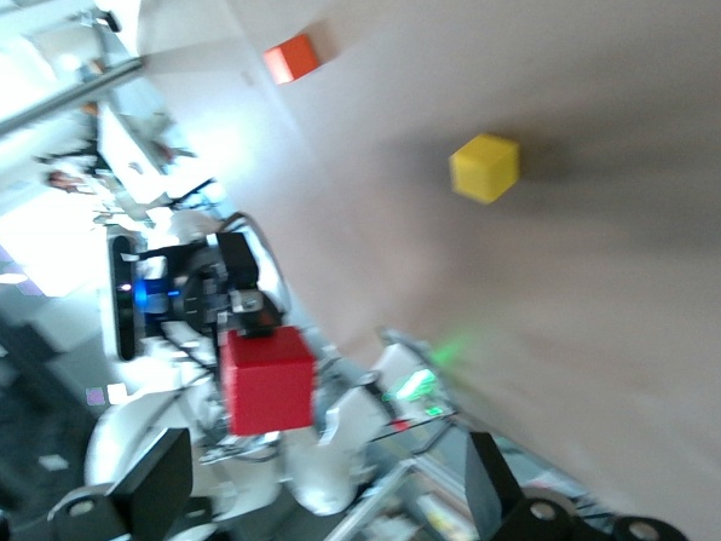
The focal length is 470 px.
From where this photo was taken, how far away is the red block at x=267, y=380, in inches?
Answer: 12.0 inches, roughly.
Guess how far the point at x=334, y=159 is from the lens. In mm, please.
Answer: 815 millimeters or so.
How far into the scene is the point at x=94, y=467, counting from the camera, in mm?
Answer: About 742 millimeters from the camera.
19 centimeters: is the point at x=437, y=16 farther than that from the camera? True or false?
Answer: true
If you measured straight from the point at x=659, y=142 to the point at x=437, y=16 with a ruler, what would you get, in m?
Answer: Close to 0.245 meters.
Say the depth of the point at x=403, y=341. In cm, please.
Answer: Maybe 109.3 centimeters.
